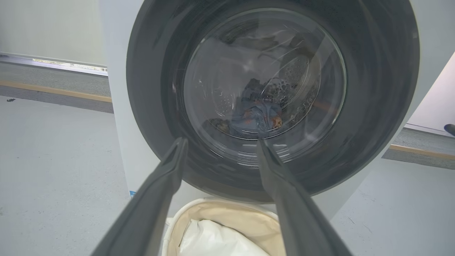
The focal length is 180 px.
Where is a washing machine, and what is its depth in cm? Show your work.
Pixel: (320, 91)
Edge pixels: (113, 109), (414, 109)
Span in the image = 414 - 113 = 301 px
Actual span ~ 59.4 cm
Distance from the camera = focal length * actual span / span in the image = 180 * 59.4 / 301 = 35.5 cm
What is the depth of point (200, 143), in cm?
40.0
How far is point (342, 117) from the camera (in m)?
0.341
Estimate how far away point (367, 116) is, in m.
0.307
